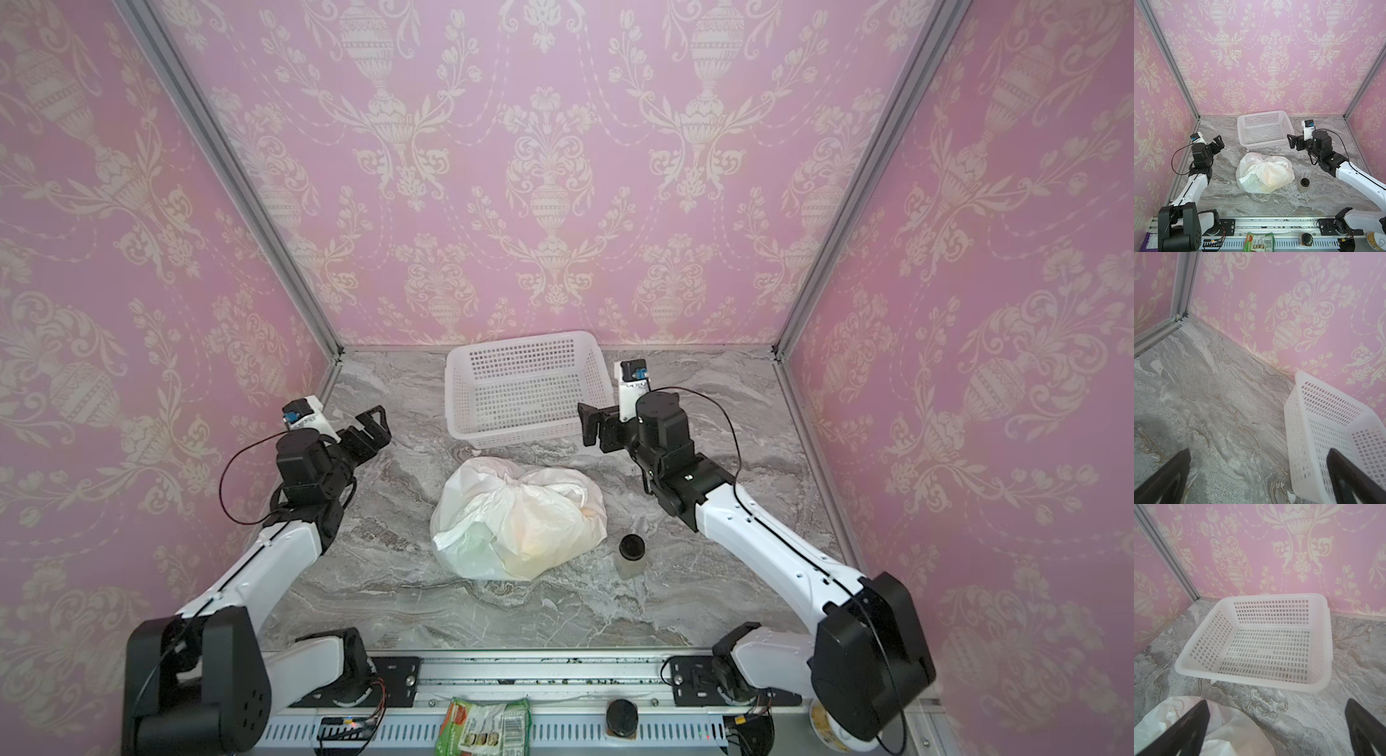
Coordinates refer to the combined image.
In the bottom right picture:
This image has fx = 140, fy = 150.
How far away along the pointing direction is the white perforated basket located at (x=1247, y=678) from the gripper fingertips?
(1) 0.139 m
(2) 0.255 m
(3) 0.468 m
Answer:
1
Align with the white perforated basket located at (x=1247, y=678): left or right?
(1) right
(2) left
Answer:
2
